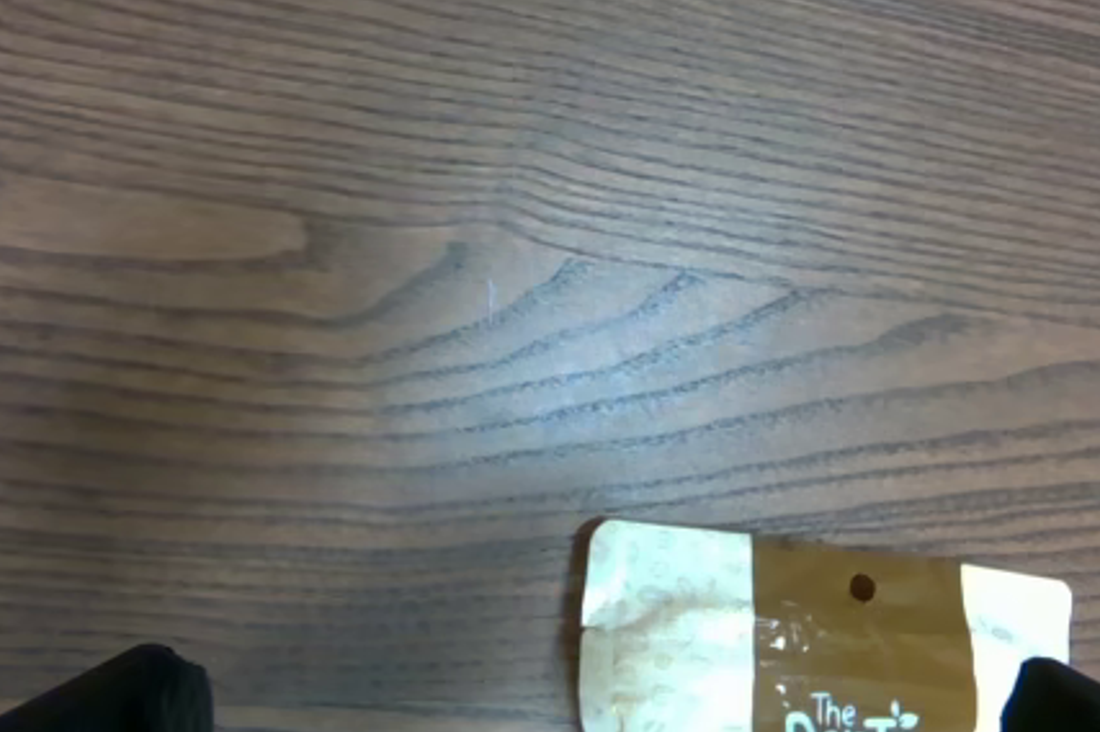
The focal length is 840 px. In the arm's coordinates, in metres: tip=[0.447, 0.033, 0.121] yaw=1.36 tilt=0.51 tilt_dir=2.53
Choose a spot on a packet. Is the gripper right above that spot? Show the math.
Packet: at (797, 671)
Where the gripper would land: (491, 530)
Error right in the picture ~ 0.076 m
Error up in the picture ~ -0.035 m
Picture right, in the arm's axes = (cos(yaw), sin(yaw)) = (cos(1.36), sin(1.36)) = (0.209, 0.978)
Picture up, in the arm's axes = (-sin(yaw), cos(yaw)) = (-0.978, 0.209)
Move = error right * picture right + error up * picture up = 0.076 * (0.209, 0.978) + (-0.035) * (-0.978, 0.209) = (0.050, 0.067) m
Goal = tip + move = (0.447, 0.033) + (0.050, 0.067) = (0.497, 0.100) m
Length of the move = sqrt(0.050**2 + 0.067**2) = 0.084 m
Lined up (within 0.02 m)? 0.084 >= 0.02, so no
